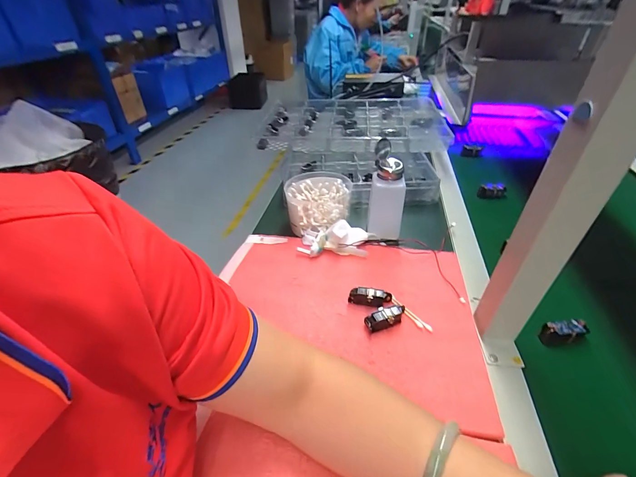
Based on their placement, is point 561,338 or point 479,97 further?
point 479,97

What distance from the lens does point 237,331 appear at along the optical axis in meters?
0.234

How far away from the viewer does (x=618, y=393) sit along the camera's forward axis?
1.922 feet

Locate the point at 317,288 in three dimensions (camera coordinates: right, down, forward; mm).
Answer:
(0, 71, 440)

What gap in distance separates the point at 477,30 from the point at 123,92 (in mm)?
2131

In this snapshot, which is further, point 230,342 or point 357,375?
point 357,375

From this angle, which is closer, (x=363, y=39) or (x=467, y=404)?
(x=467, y=404)

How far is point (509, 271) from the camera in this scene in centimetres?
32.9

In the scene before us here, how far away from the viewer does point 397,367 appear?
13.60 inches

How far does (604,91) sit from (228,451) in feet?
1.366

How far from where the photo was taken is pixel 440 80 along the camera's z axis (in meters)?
1.258

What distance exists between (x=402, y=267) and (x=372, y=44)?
1.379 m

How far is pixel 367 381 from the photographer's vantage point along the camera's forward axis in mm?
270

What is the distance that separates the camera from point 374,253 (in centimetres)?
50.0

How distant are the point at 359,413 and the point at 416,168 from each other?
1.722ft

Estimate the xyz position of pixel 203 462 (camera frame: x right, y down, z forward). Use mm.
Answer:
(-104, 204, 284)

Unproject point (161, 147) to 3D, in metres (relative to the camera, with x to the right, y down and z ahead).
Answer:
(-1.229, -0.711, 2.448)

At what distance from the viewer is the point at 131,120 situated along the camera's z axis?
6.841ft

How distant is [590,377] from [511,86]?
65.7 centimetres

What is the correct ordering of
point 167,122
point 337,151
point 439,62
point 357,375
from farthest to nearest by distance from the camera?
point 167,122, point 439,62, point 337,151, point 357,375

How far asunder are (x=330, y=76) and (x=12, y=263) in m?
1.477

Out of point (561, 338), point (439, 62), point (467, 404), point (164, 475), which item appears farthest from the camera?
point (439, 62)

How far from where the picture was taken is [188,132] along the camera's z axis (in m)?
2.578
